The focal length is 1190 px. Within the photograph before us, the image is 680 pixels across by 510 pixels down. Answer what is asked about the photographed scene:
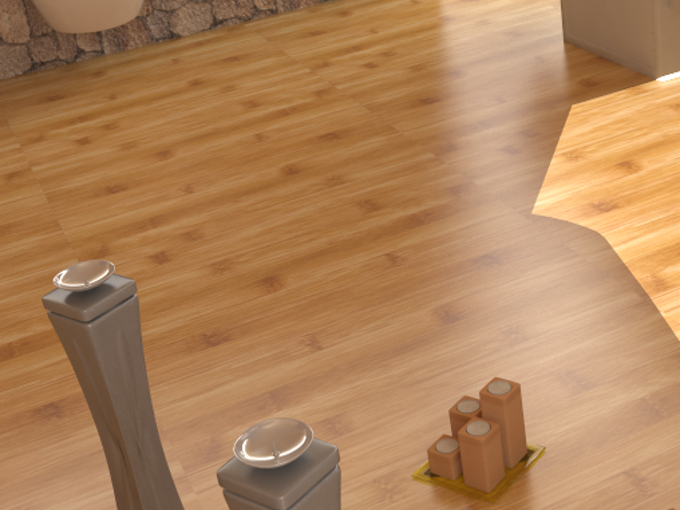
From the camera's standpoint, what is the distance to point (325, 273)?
2330 millimetres

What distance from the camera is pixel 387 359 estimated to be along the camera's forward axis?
2016mm

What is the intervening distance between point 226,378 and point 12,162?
136 cm

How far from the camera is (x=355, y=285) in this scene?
2267 mm

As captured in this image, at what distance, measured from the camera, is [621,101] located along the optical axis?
290cm

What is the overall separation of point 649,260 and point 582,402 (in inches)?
18.2

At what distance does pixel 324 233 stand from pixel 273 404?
2.01 feet

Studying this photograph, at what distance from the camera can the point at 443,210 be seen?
250 centimetres

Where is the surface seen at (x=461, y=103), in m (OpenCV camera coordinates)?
(0.31, -0.39, 3.05)

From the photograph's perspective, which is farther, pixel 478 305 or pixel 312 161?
pixel 312 161

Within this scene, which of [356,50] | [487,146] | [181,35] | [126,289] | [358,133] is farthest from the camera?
[181,35]

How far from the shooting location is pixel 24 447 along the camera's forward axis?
6.44 ft

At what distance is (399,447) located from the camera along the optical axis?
1792 mm

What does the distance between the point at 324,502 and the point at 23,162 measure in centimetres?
229

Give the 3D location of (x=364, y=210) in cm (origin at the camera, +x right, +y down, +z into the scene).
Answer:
(5, -10, 256)

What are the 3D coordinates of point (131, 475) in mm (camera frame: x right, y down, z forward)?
(-248, 265, 1475)

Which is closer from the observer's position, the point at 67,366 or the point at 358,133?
the point at 67,366

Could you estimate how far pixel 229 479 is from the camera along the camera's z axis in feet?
3.37

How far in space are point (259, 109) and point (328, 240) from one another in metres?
0.89

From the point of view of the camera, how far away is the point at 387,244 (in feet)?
7.87

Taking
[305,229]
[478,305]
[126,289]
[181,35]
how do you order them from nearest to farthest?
[126,289]
[478,305]
[305,229]
[181,35]

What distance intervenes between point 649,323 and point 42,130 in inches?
77.5
